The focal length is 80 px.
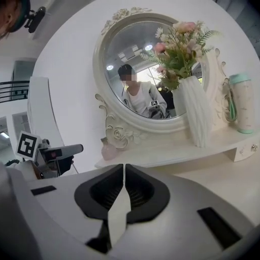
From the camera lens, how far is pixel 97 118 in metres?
0.433

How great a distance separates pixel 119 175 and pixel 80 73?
60.9cm

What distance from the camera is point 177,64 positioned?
147 millimetres

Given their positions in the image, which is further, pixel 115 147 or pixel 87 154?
pixel 87 154

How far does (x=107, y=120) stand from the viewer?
0.368 meters

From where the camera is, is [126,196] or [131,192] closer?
[131,192]

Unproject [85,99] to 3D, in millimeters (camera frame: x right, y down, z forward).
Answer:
(-283, -194, 427)

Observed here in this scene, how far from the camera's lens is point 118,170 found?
93 millimetres

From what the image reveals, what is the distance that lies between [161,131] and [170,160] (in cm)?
11.9

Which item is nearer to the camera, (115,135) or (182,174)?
(182,174)

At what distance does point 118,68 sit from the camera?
30.5 cm

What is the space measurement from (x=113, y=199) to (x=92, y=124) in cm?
45.7

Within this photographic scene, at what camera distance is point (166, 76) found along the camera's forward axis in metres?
0.287

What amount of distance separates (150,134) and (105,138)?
0.211 m

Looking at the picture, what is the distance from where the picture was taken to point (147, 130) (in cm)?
31.4

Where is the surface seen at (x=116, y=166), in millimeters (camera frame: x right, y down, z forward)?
(-18, 49, 97)

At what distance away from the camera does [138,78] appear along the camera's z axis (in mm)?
307
